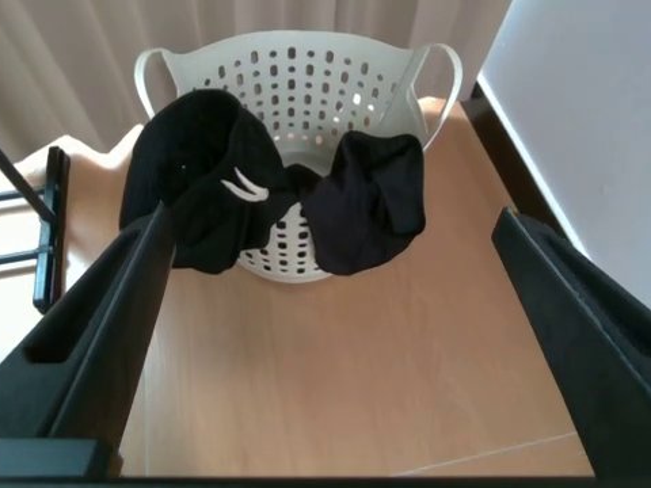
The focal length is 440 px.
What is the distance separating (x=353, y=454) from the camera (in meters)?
0.695

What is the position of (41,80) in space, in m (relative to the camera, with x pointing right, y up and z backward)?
(-0.544, 0.313, -0.803)

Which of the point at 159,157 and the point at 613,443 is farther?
the point at 159,157

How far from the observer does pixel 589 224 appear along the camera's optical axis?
0.840 m

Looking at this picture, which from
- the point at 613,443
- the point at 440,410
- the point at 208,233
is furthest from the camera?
the point at 440,410

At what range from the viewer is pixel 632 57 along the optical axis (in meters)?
0.697

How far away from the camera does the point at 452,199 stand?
0.979m

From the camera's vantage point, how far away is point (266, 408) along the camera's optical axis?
0.736 meters

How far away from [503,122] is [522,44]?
6.56 inches

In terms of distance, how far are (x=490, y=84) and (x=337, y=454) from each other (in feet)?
2.850

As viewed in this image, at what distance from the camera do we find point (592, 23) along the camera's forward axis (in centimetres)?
75.4

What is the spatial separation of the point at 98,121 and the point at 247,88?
1.169 ft

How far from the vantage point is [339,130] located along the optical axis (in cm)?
85.6

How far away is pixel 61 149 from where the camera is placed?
0.983 metres

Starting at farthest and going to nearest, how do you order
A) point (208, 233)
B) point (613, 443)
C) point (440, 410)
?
point (440, 410)
point (208, 233)
point (613, 443)

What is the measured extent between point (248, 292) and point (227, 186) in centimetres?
37.7

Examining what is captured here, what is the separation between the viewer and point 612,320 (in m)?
0.133

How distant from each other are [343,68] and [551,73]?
418mm

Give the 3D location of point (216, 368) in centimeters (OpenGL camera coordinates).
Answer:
(-19.5, -22.2, -77.2)

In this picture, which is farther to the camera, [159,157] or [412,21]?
[412,21]

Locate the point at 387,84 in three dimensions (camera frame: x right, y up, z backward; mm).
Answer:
(103, 267, -740)

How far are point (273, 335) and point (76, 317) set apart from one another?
691 mm

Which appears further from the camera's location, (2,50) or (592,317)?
(2,50)
